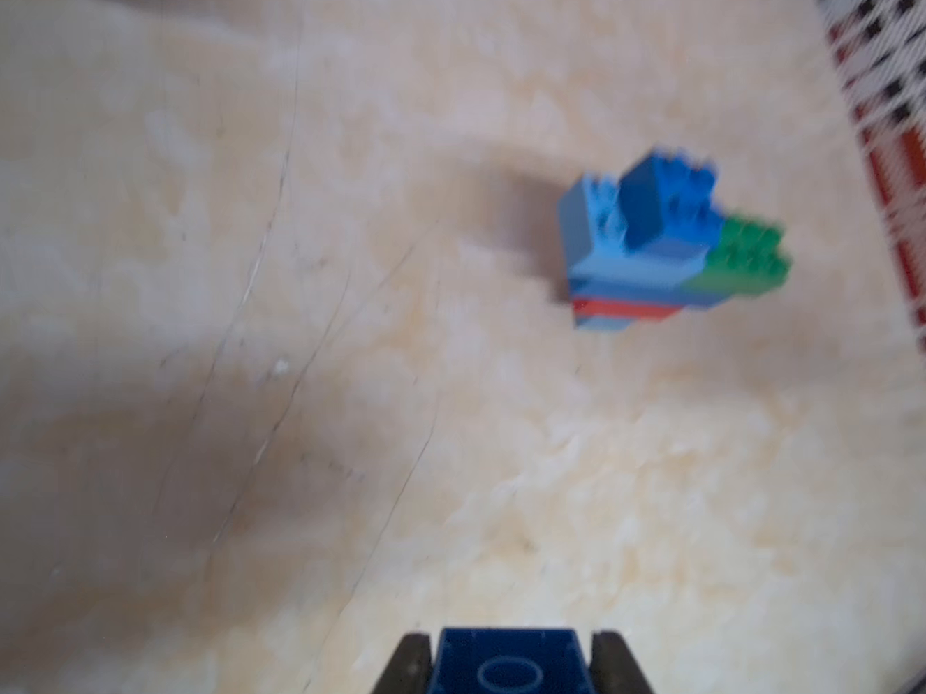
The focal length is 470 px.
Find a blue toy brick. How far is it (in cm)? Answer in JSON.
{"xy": [666, 186], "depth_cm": 17.6}
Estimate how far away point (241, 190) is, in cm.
19.4
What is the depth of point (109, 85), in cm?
17.8
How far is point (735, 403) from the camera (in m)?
0.32
